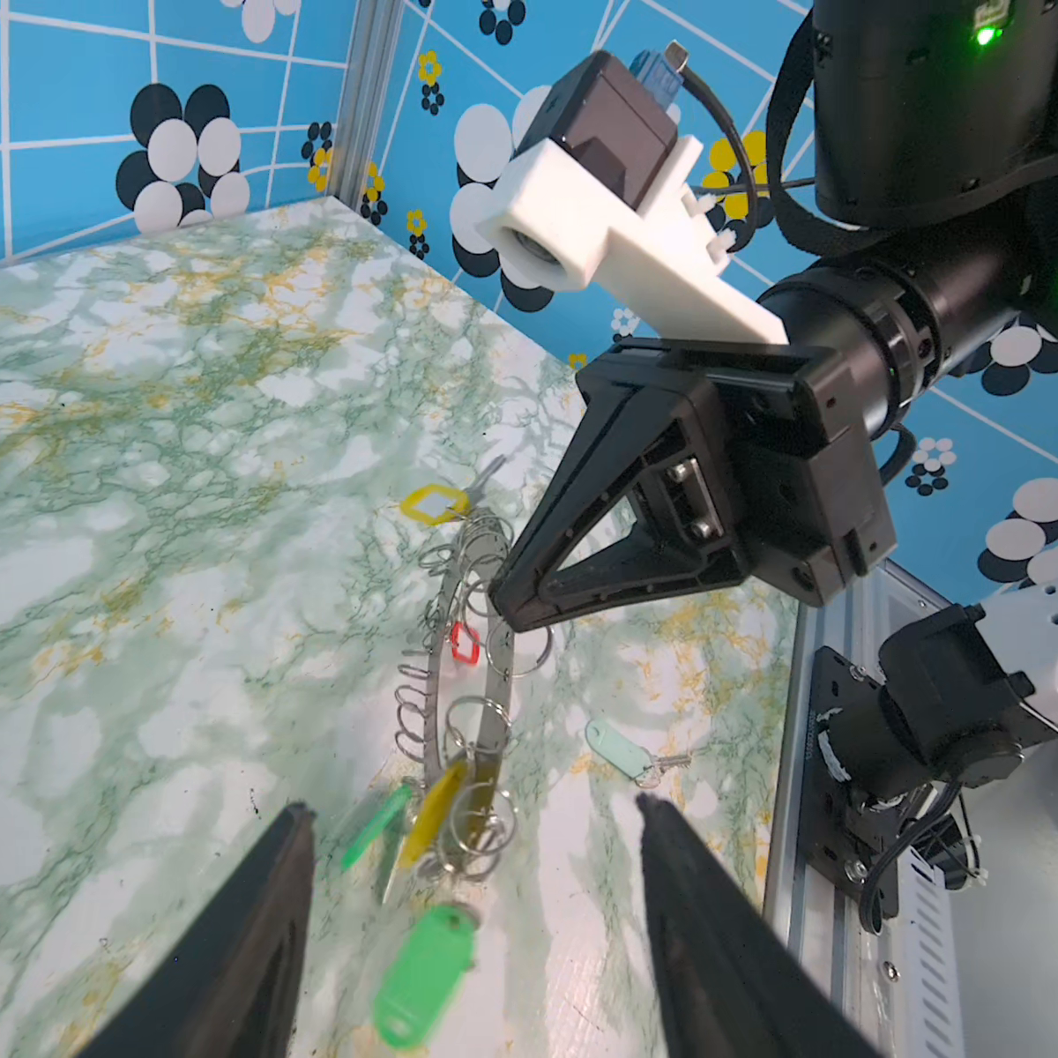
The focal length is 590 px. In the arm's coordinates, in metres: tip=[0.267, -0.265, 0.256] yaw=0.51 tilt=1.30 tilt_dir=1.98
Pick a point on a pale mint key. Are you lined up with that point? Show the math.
Pale mint key: pixel (617, 750)
Going straight down, the gripper lands at: (272, 1042)
Gap right in the picture ≈ 0.194 m
Gap up in the picture ≈ 0.145 m
Picture right, in the arm's axes = (cos(yaw), sin(yaw)) = (cos(0.51), sin(0.51)) = (0.873, 0.488)
Picture up, in the arm's axes = (-sin(yaw), cos(yaw)) = (-0.488, 0.873)
Move = gap right × picture right + gap up × picture up = 0.194 × (0.873, 0.488) + 0.145 × (-0.488, 0.873) = (0.099, 0.221) m
Goal = tip + move = (0.267, -0.265) + (0.099, 0.221) = (0.366, -0.044) m
Distance to move = √(0.099² + 0.221²) = 0.242 m
Lined up (within 0.02 m)? 0.242 ≥ 0.02, so no
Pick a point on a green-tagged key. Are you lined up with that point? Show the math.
Green-tagged key: pixel (426, 971)
Going straight down, the gripper lands at: (272, 1042)
Gap right in the picture ≈ 0.066 m
Gap up in the picture ≈ 0.025 m
Picture right, in the arm's axes = (cos(yaw), sin(yaw)) = (cos(0.51), sin(0.51)) = (0.873, 0.488)
Picture up, in the arm's axes = (-sin(yaw), cos(yaw)) = (-0.488, 0.873)
Move = gap right × picture right + gap up × picture up = 0.066 × (0.873, 0.488) + 0.025 × (-0.488, 0.873) = (0.045, 0.054) m
Goal = tip + move = (0.267, -0.265) + (0.045, 0.054) = (0.312, -0.211) m
Distance to move = √(0.045² + 0.054²) = 0.070 m
Lined up (within 0.02 m)? 0.070 ≥ 0.02, so no
